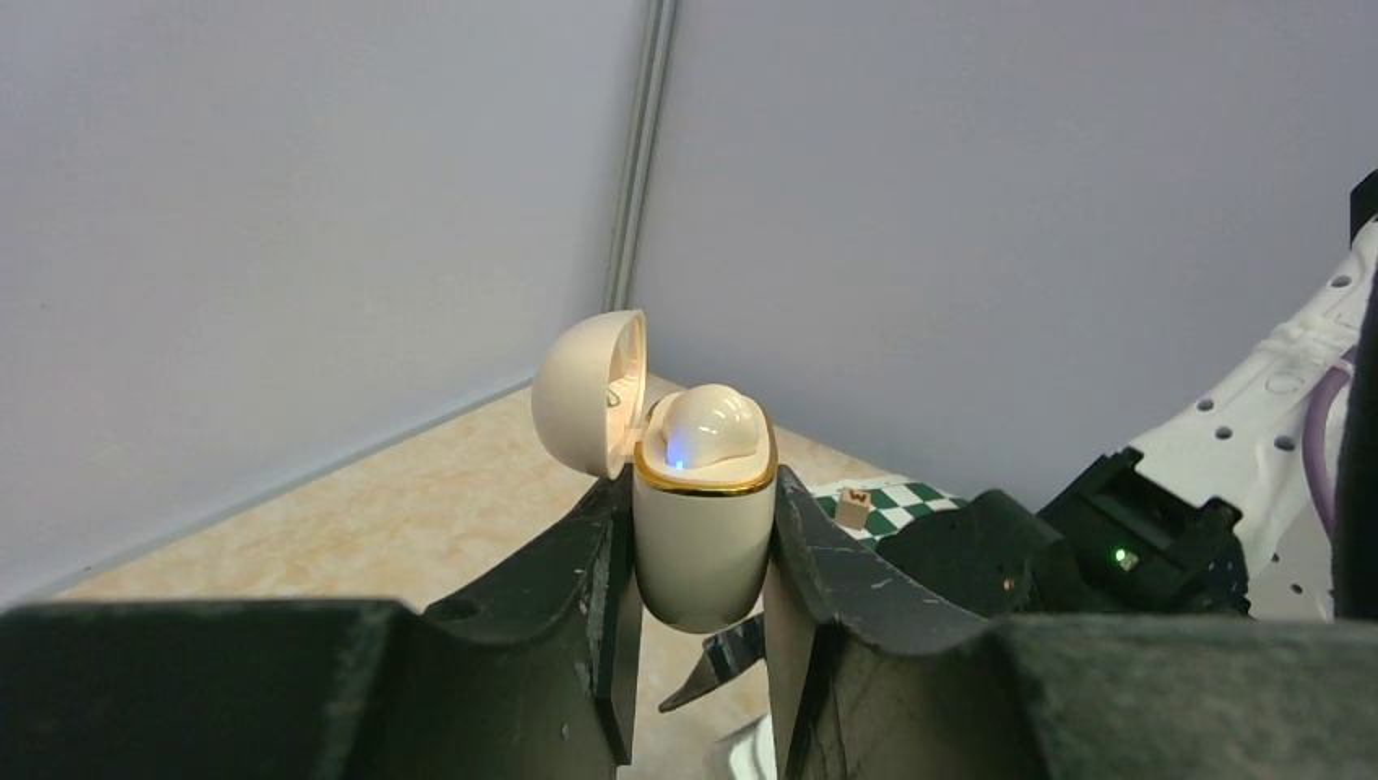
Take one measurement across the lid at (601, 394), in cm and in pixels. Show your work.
Physical size ≈ 2.0 cm
Edge pixels: (532, 394), (644, 394)
Size in pixels = 644 − 532 = 112 px
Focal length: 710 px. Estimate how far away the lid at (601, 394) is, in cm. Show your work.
Depth = focal length × physical size / size in pixels = 710 × 2.0 / 112 = 12.7 cm
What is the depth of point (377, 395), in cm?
70.8
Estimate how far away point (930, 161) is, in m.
0.794
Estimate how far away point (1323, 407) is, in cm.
30.2
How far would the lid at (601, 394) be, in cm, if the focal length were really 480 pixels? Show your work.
Depth = focal length × physical size / size in pixels = 480 × 2.0 / 112 = 8.6 cm
